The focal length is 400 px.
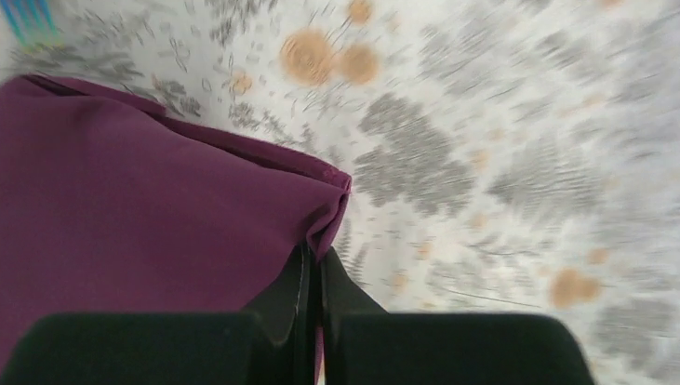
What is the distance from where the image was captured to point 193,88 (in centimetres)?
26.4

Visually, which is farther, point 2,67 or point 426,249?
point 426,249

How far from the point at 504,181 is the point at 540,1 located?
0.551 ft

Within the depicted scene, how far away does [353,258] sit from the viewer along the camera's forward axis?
0.333 metres

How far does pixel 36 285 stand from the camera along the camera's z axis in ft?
0.703

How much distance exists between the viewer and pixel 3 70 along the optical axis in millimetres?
221

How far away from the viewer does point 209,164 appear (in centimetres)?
21.1

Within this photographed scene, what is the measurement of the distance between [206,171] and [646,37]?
19.15 inches

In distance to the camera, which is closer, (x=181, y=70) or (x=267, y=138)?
(x=181, y=70)

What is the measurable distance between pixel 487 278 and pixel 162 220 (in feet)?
1.029

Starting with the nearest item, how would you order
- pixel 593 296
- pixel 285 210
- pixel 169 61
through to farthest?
pixel 285 210
pixel 169 61
pixel 593 296

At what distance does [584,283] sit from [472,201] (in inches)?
7.96

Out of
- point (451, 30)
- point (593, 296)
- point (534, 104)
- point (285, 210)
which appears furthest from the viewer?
point (593, 296)

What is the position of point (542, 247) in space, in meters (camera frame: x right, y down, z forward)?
(0.211, 0.058, 0.424)

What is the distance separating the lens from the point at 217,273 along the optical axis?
211 mm

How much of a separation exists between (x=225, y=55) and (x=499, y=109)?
9.72 inches

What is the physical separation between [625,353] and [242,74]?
0.572 meters

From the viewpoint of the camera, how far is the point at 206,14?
261mm

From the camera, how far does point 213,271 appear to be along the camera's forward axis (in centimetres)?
21.1

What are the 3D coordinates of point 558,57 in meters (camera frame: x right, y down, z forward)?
(0.210, -0.131, 0.395)

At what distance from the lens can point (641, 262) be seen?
0.500 m

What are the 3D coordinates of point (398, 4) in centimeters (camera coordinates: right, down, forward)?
(4.6, -14.8, 31.7)

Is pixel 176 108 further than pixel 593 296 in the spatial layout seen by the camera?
No
